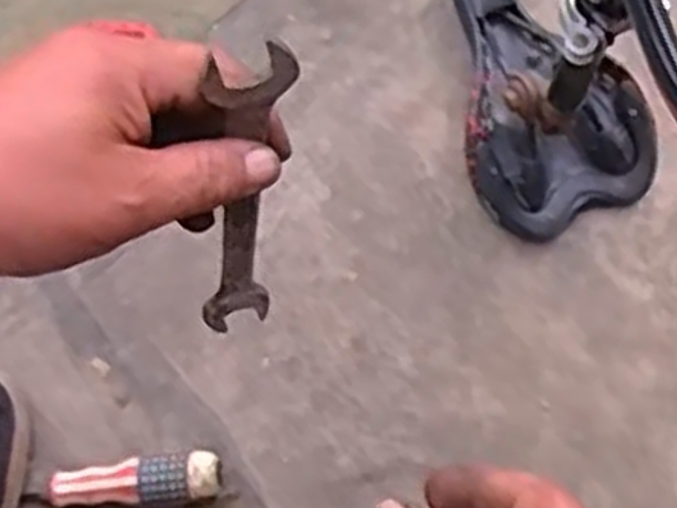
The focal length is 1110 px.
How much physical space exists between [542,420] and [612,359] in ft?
0.215

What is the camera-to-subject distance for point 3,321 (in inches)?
31.77

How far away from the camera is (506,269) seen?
0.799 meters

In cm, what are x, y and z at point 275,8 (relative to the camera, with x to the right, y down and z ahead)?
(-4.9, -19.1, 85.2)

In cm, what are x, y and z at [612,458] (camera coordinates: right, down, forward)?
(18.8, 13.9, 77.3)

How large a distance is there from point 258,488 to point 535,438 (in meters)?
0.194

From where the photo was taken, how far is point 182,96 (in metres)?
0.383

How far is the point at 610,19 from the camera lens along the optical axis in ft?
2.005

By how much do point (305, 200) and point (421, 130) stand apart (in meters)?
0.105

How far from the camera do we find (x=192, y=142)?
0.393 meters

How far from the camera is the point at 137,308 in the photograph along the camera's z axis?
2.663 feet

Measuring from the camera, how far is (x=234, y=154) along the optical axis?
0.396m

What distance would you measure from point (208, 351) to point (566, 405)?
25.3cm

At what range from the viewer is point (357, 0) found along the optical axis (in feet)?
2.793

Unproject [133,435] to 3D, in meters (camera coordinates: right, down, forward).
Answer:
(-0.141, 0.123, 0.797)

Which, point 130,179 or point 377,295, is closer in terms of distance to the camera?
point 130,179

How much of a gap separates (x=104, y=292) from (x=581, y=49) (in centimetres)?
38.8

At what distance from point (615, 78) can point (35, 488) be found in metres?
0.495

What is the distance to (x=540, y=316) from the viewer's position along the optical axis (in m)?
0.793

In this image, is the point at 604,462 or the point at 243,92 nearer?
the point at 243,92
